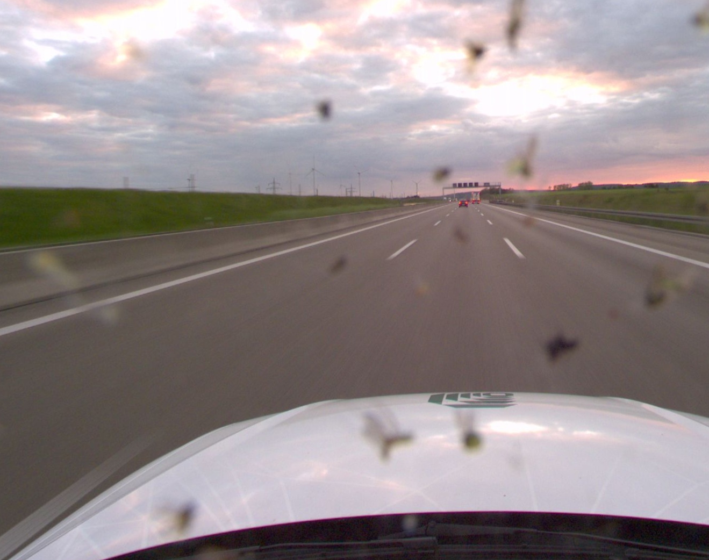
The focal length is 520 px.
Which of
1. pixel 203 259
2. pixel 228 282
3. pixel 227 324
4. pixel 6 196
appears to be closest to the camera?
pixel 227 324

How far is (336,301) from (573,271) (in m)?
4.95

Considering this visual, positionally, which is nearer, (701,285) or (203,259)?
(701,285)

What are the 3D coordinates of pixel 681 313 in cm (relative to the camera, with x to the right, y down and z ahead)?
(415, 47, 607)

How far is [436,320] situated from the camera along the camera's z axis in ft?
21.4

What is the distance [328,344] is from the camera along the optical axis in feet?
19.3

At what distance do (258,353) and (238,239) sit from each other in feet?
38.3

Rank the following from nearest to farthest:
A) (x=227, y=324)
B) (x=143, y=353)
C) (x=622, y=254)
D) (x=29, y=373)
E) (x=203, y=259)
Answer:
(x=29, y=373), (x=143, y=353), (x=227, y=324), (x=622, y=254), (x=203, y=259)

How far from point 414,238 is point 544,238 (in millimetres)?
5002

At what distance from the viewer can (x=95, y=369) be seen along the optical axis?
5.58 meters

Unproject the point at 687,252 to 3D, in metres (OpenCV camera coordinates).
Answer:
(8.68, -0.58, 12.23)

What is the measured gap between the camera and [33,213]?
1641 inches

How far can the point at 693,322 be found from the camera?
18.4ft

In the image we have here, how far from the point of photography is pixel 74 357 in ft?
20.2

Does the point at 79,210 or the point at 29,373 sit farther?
the point at 79,210

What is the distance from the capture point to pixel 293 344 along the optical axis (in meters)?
5.94

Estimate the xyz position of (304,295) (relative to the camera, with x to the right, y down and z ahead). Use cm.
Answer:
(-71, 21, 896)

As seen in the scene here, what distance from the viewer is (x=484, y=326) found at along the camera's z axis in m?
6.13

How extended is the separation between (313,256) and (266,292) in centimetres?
570

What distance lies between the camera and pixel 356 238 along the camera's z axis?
21172 millimetres

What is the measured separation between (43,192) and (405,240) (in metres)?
37.1

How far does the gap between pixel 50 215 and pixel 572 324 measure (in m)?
43.7

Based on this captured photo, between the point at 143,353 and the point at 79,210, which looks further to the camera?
the point at 79,210
